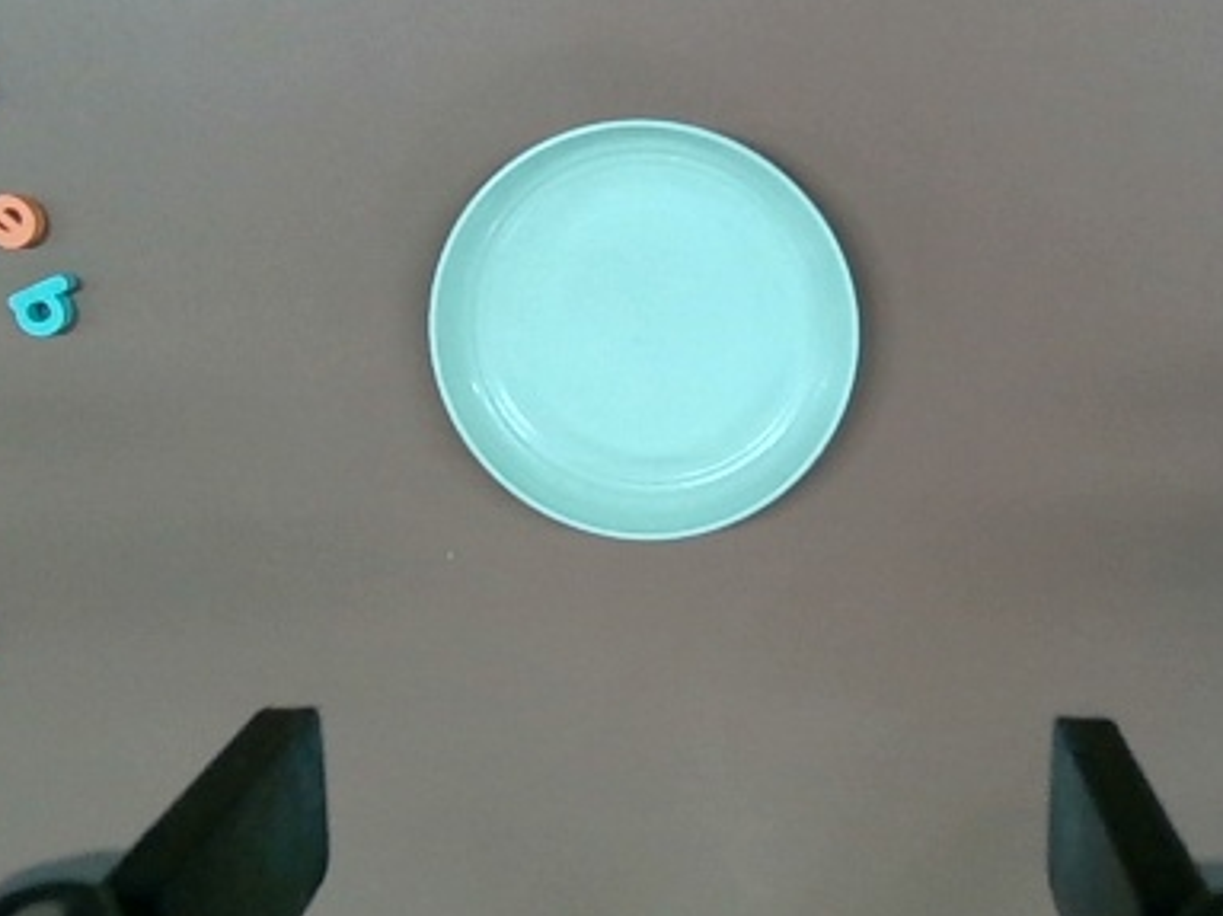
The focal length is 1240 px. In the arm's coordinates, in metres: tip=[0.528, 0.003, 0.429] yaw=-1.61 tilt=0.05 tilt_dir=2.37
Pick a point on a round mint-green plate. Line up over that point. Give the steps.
Round mint-green plate: pixel (640, 288)
Spot straight below the gripper: (778, 285)
Offset right in the picture ~ -0.065 m
Offset up in the picture ~ -0.002 m
Picture right, in the arm's axes = (cos(yaw), sin(yaw)) = (cos(-1.61), sin(-1.61)) = (-0.039, -0.999)
Picture up, in the arm's axes = (-sin(yaw), cos(yaw)) = (0.999, -0.039)
Move = offset right * picture right + offset up * picture up = -0.065 * (-0.039, -0.999) + (-0.002) * (0.999, -0.039) = (0.001, 0.065) m
Goal = tip + move = (0.528, 0.003) + (0.001, 0.065) = (0.529, 0.068) m
Length of the move = sqrt(0.001**2 + 0.065**2) = 0.065 m
Lined up to begin with (within 0.02 m)? 0.065 >= 0.02, so no
